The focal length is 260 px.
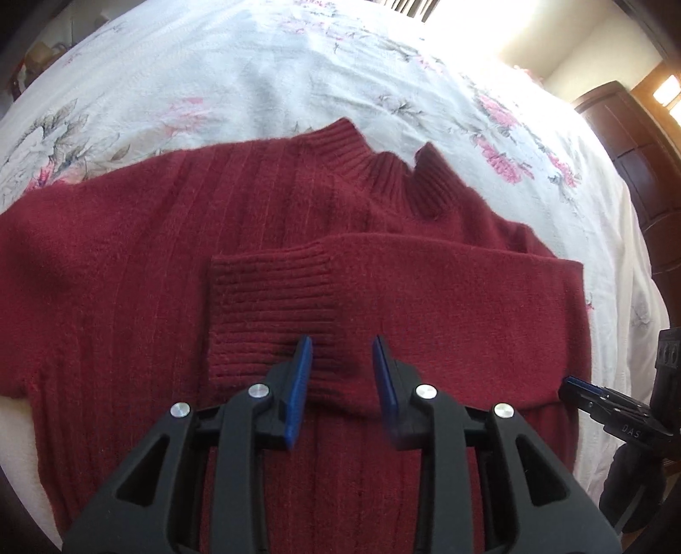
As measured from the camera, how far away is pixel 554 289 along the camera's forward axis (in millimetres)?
208

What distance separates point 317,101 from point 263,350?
0.258 metres

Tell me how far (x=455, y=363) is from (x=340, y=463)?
0.299ft

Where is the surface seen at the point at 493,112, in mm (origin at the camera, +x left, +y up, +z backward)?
(-313, 344, -390)

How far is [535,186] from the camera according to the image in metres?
0.309

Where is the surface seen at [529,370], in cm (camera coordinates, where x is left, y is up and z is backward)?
(-15.9, -7.7, -16.9)

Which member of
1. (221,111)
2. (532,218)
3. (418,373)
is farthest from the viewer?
(532,218)

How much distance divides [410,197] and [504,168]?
0.220m

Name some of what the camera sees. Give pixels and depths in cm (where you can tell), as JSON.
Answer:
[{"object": "dark wooden wardrobe", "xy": [639, 162]}, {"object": "dark red knit sweater", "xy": [128, 273], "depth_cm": 10.7}]

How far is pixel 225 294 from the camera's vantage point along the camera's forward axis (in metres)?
0.121

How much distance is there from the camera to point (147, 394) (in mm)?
89

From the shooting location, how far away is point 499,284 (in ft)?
0.605

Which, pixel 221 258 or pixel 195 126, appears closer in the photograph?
pixel 221 258

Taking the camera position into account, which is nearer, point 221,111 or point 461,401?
point 461,401

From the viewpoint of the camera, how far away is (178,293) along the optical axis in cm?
11.5

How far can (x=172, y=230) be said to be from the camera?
12.5 cm

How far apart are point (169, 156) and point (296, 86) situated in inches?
7.11

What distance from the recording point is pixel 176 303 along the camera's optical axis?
0.112 meters
